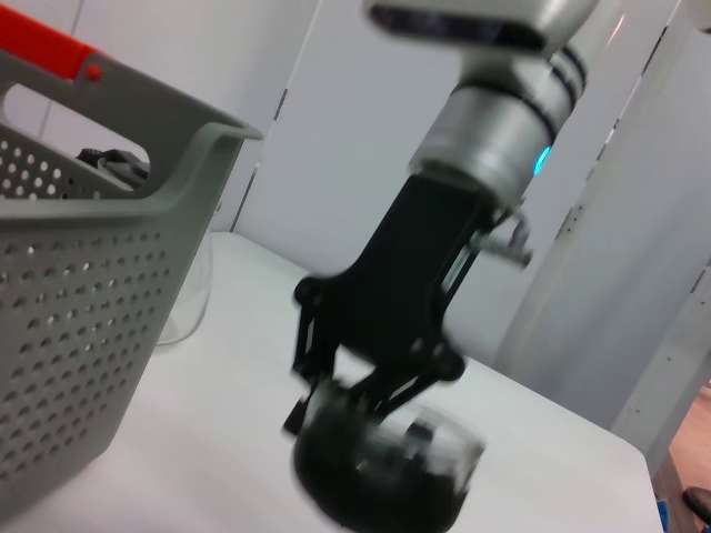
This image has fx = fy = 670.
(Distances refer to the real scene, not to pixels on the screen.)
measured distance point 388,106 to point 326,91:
0.082 m
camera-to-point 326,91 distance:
0.864 m
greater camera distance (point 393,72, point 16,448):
point 393,72
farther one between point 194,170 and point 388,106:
point 388,106
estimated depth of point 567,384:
0.911 m
